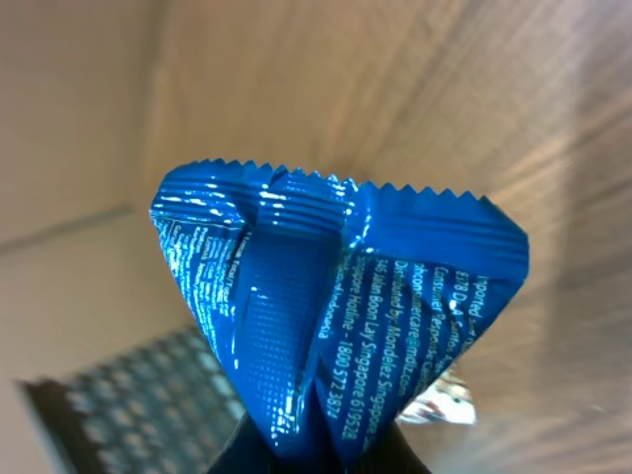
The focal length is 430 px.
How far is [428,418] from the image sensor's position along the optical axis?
40.4 cm

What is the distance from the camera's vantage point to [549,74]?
0.226 meters

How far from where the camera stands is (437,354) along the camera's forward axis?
0.070 m

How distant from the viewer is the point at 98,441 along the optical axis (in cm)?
43.9

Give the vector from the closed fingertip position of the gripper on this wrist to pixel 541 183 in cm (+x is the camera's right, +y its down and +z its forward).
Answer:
(13.4, -6.6, 15.6)

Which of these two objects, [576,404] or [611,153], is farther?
[576,404]

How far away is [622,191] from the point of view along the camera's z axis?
0.222 metres

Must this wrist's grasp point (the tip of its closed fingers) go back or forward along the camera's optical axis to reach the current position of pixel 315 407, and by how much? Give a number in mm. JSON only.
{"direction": "back", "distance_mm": 28}

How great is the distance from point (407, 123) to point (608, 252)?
15.0 cm

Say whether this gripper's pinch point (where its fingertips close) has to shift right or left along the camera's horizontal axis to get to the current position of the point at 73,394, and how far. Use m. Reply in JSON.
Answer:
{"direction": "left", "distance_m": 0.257}

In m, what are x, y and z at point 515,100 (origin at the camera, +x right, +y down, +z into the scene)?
(0.115, -0.079, 0.244)

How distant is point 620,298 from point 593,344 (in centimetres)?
3.9

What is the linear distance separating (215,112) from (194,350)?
0.962ft

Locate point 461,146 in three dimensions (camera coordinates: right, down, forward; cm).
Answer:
(9.6, -5.9, 28.0)

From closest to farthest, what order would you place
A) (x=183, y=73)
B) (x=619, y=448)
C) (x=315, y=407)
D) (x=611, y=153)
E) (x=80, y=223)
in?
(x=315, y=407), (x=611, y=153), (x=619, y=448), (x=183, y=73), (x=80, y=223)

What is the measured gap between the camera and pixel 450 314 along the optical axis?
71 mm

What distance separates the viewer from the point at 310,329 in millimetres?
71

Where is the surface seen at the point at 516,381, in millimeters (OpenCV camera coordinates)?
(151, 108, 319)

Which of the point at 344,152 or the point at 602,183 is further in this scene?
the point at 344,152

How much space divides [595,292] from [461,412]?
6.84 inches

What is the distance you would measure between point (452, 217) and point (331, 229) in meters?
0.022

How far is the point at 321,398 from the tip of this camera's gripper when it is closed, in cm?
3.0

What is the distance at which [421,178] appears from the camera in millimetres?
312

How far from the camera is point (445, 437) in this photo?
15.93 inches

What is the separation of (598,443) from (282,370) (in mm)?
320

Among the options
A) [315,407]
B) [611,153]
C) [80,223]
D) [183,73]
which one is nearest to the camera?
[315,407]

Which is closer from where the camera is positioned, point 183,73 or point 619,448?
point 619,448
